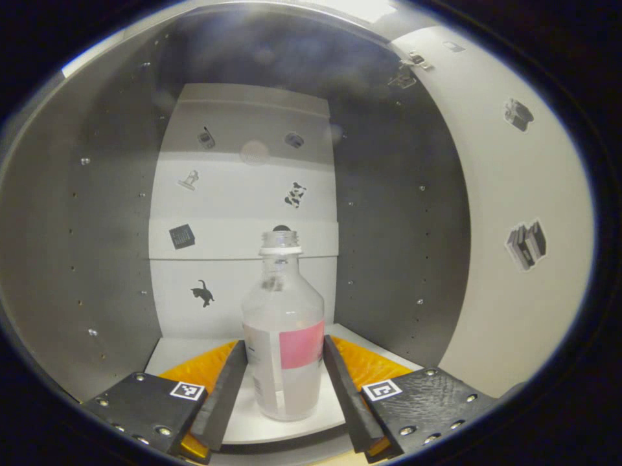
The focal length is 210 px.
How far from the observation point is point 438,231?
0.230 meters

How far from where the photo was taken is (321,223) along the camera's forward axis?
1.407 feet

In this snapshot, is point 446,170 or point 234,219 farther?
point 234,219

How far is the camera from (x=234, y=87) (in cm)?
37.2

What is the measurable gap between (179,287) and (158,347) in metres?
0.139

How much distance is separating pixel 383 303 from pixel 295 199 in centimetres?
27.8

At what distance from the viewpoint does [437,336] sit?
0.670 ft

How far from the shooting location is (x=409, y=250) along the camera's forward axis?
0.900ft

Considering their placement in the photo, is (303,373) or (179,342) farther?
(179,342)

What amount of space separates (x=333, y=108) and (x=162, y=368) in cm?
70.9

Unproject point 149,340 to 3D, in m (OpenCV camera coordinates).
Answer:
(-0.250, 0.200, 0.212)

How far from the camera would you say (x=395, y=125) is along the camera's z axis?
280 mm

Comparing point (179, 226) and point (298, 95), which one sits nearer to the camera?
point (179, 226)

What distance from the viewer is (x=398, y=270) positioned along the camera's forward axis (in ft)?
0.960

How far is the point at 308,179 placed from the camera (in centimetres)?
43.0

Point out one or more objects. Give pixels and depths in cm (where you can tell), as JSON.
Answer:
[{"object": "white shelf", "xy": [175, 352], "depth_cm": 23.3}, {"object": "cabinet door", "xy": [518, 195]}, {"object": "clear bottle", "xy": [282, 304]}]

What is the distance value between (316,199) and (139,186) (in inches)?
13.27

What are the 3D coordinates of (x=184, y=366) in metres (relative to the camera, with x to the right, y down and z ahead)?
(-0.070, 0.090, 0.079)
